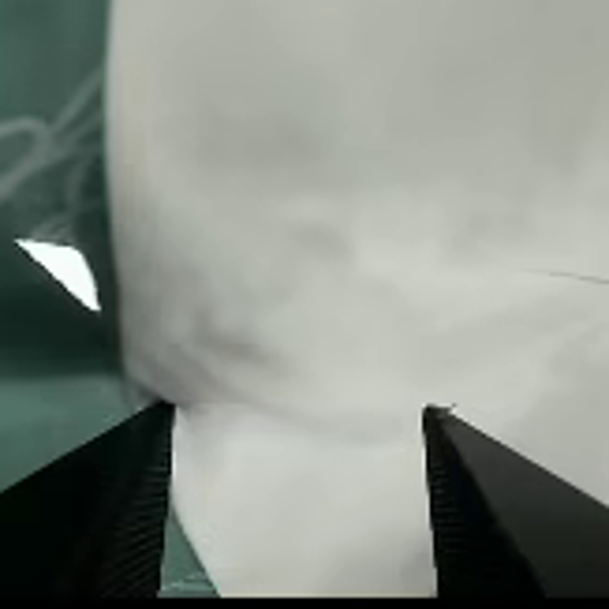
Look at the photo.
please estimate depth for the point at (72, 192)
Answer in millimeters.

It's 138 mm away.

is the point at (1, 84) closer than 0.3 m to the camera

yes

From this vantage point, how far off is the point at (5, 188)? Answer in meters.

Looks like 0.132 m.

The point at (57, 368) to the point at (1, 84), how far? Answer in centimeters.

Just about 5.5 cm.

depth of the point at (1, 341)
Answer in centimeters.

Roughly 14.9 cm.

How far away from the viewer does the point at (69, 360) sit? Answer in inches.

Looks like 6.2 in.

